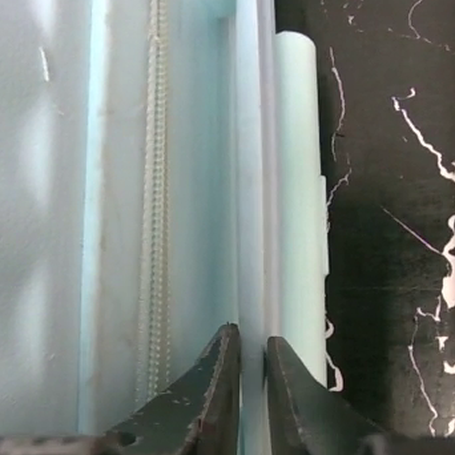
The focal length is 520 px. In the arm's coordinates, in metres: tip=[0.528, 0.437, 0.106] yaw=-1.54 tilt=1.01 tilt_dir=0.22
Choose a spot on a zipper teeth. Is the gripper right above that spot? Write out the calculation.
Zipper teeth: pixel (153, 349)
Where the gripper would land: (249, 349)
Error right in the picture ≈ -0.014 m
Error up in the picture ≈ 0.000 m
Picture right, in the arm's axes = (cos(yaw), sin(yaw)) = (cos(-1.54), sin(-1.54)) = (0.031, -1.000)
Picture up, in the arm's axes = (-sin(yaw), cos(yaw)) = (1.000, 0.031)
Move = error right × picture right + error up × picture up = -0.014 × (0.031, -1.000) + 0.000 × (1.000, 0.031) = (0.000, 0.014) m
Goal = tip + move = (0.528, 0.437) + (0.000, 0.014) = (0.528, 0.451) m
Length of the move = √(0.000² + 0.014²) = 0.014 m
Lined up (within 0.02 m)? 0.014 < 0.02, so yes
